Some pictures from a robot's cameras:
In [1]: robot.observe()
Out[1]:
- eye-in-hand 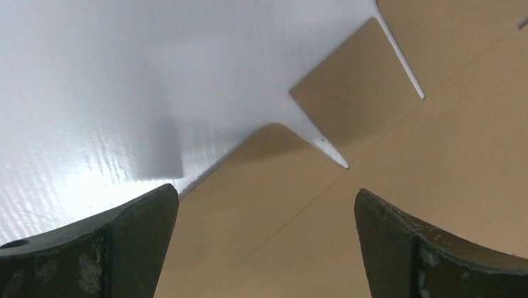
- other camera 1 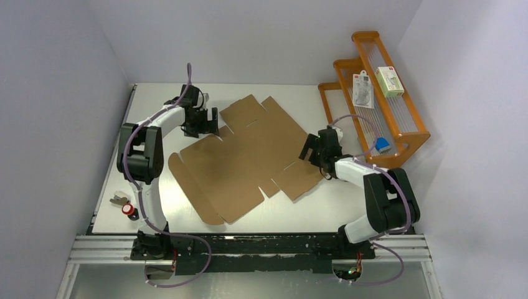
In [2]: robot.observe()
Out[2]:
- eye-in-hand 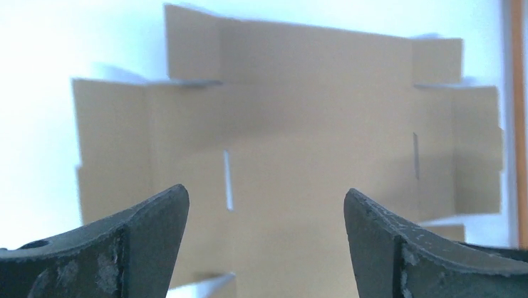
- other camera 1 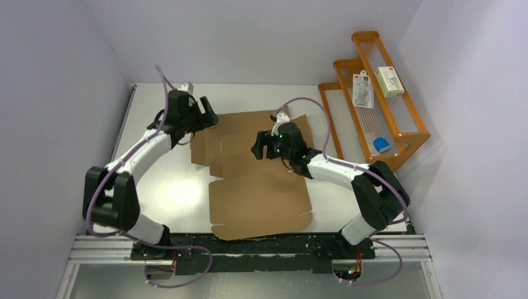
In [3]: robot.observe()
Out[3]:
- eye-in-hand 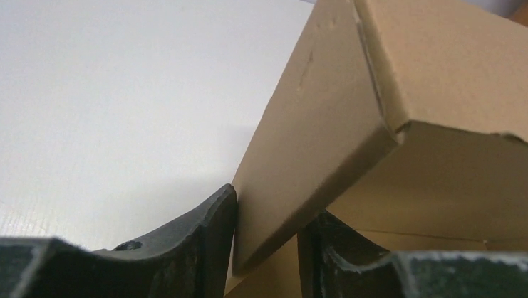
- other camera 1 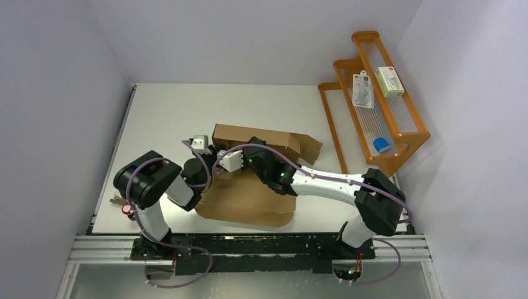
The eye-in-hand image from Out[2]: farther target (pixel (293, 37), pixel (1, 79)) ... pixel (293, 37)
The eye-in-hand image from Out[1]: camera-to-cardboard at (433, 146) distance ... 18.2 cm
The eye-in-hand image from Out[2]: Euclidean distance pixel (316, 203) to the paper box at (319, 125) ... 8.5 cm
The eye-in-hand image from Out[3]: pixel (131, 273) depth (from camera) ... 4.8 cm
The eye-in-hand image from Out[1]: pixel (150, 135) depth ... 15.0 cm
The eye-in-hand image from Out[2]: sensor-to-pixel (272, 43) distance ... 31.0 cm
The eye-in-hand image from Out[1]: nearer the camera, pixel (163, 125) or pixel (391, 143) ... pixel (163, 125)
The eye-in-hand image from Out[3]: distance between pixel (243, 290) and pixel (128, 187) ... 10.4 cm
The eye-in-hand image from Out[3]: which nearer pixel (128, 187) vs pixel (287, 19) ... pixel (128, 187)
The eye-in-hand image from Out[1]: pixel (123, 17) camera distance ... 12.8 cm
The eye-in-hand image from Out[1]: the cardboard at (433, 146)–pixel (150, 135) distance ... 16.1 cm
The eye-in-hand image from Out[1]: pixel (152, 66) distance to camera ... 13.8 cm
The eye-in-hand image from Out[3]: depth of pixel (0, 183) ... 19.4 cm
